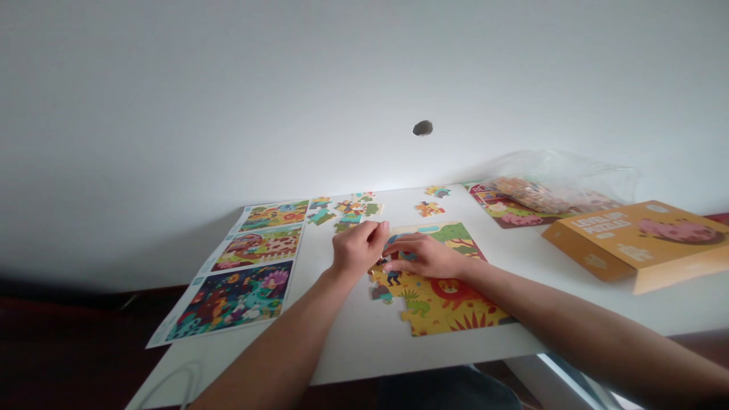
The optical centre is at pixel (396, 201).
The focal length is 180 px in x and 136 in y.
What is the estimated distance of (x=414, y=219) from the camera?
1.367 ft

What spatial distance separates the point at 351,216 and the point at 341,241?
0.21m

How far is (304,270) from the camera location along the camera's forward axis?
32.2cm

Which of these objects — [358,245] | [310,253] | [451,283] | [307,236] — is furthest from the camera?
[307,236]

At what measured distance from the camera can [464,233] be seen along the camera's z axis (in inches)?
14.50

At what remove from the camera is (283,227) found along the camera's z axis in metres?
0.42

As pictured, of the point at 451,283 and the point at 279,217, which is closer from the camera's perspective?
the point at 451,283

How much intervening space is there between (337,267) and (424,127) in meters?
0.40

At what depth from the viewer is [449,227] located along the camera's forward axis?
0.39 meters

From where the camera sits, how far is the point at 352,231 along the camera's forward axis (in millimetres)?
239

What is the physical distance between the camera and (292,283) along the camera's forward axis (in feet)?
0.99

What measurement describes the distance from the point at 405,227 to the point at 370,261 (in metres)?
0.16

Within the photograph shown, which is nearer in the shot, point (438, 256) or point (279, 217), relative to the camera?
point (438, 256)

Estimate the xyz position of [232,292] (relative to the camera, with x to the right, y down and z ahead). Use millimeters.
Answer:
(-274, 202, 297)

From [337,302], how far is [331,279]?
0.125ft

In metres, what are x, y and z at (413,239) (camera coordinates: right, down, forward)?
(0.028, 0.076, 0.276)

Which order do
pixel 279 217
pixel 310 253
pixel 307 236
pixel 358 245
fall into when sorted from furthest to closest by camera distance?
pixel 279 217
pixel 307 236
pixel 310 253
pixel 358 245

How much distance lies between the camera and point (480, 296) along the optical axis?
263mm

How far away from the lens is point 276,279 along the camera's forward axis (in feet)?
1.02

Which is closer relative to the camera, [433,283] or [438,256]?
[438,256]

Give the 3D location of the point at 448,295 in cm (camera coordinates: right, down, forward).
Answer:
(8.0, 18.7, 26.9)

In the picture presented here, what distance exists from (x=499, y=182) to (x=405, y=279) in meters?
0.39

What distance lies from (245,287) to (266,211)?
0.25 metres
